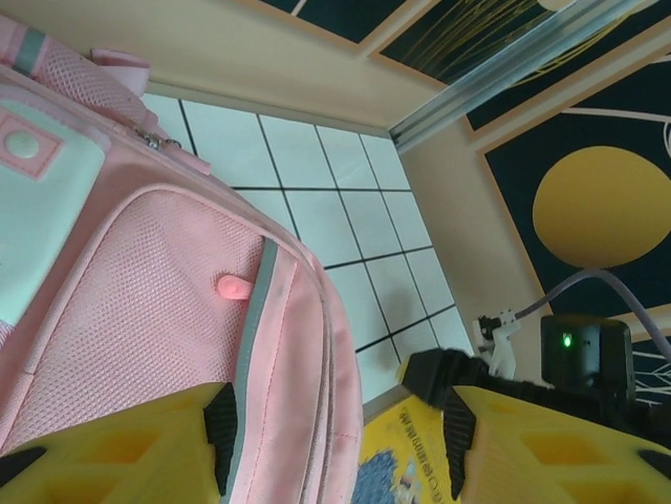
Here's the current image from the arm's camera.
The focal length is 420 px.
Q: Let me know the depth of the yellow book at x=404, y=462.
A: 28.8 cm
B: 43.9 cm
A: B: 43.9 cm
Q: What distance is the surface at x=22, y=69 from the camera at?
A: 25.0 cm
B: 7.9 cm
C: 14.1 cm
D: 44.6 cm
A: A: 25.0 cm
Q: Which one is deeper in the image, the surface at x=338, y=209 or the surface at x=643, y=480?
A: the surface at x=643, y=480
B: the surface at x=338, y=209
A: B: the surface at x=338, y=209
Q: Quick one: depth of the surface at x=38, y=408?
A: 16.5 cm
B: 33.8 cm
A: A: 16.5 cm
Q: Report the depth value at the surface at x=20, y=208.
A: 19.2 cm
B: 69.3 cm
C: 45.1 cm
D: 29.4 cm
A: A: 19.2 cm
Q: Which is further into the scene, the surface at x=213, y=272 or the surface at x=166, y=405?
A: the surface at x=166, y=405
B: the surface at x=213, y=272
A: B: the surface at x=213, y=272
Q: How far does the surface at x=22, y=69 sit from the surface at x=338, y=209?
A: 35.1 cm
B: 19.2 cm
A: A: 35.1 cm
